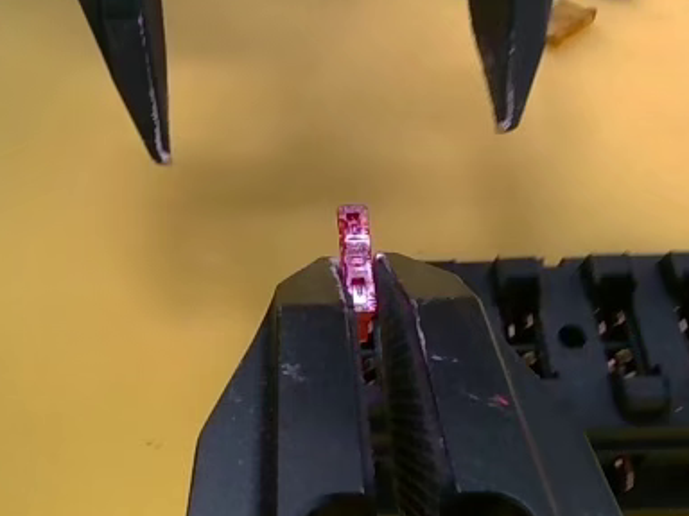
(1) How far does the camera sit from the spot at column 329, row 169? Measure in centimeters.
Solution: 18.1 cm.
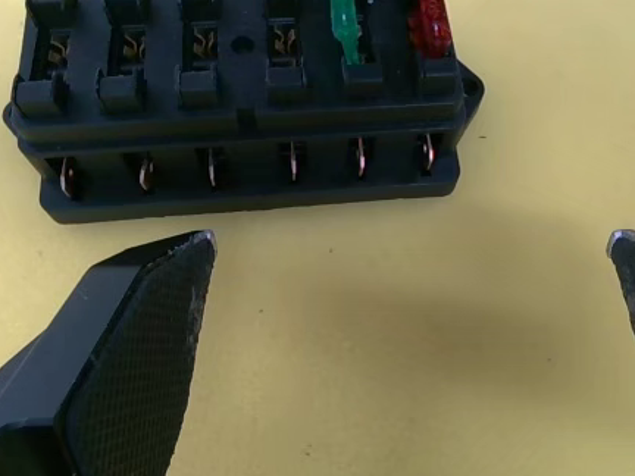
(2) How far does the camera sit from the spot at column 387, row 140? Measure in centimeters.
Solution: 12.7 cm.
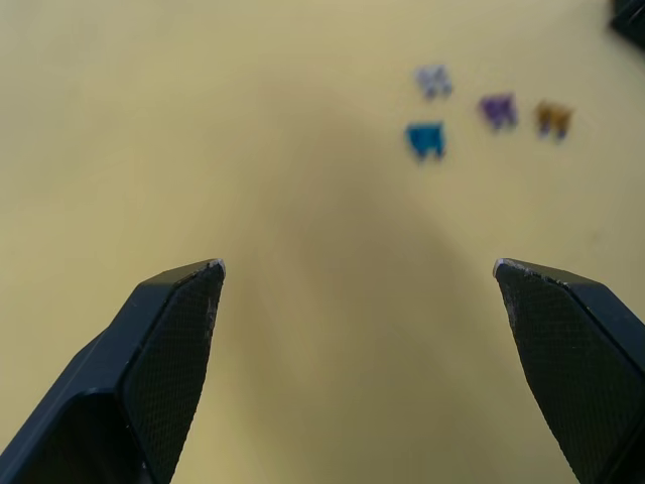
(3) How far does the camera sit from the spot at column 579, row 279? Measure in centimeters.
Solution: 7.7 cm.
